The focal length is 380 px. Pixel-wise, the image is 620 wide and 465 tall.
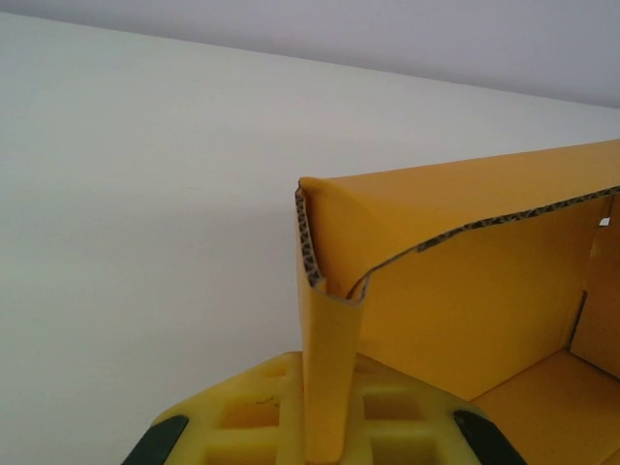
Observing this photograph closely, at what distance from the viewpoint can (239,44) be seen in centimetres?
51.4

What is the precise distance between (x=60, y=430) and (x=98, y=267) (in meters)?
0.10

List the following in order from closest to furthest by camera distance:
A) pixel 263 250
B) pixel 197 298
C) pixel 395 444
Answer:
pixel 395 444 → pixel 197 298 → pixel 263 250

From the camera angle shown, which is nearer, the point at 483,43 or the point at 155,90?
the point at 155,90

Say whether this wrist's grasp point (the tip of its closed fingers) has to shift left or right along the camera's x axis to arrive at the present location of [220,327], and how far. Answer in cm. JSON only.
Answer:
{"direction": "left", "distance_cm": 6.0}

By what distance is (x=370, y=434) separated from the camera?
0.193 feet

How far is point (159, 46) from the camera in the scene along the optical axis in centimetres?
45.5

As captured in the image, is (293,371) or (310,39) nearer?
(293,371)

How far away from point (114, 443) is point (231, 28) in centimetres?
48.9

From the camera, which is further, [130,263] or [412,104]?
[412,104]

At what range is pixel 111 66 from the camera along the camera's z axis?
16.18 inches

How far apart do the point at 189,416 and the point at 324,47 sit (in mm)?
547

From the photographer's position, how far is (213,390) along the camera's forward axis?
0.07m

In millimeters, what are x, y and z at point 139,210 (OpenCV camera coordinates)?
(-133, -17, 301)

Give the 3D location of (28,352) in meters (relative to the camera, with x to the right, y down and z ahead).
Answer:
(-0.164, 0.070, 0.221)

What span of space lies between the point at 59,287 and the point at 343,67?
1.414 ft

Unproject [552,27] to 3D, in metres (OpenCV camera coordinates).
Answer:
(0.338, -0.282, 0.518)

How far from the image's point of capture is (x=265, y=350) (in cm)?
25.3

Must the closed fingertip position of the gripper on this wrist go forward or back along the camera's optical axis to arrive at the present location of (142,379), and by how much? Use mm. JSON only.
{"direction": "forward", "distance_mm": 133}

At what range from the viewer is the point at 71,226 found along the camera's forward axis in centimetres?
27.9

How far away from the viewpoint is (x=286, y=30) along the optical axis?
1.674ft

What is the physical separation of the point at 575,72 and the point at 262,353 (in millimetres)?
632

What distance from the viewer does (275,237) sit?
0.31 m

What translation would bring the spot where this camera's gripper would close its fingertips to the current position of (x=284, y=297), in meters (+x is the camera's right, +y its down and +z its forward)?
(-0.019, 0.014, 0.187)

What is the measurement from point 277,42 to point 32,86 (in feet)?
0.98

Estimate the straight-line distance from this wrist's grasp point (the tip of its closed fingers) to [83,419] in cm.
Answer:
18.2

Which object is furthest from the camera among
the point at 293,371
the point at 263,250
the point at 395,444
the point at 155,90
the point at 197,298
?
the point at 155,90
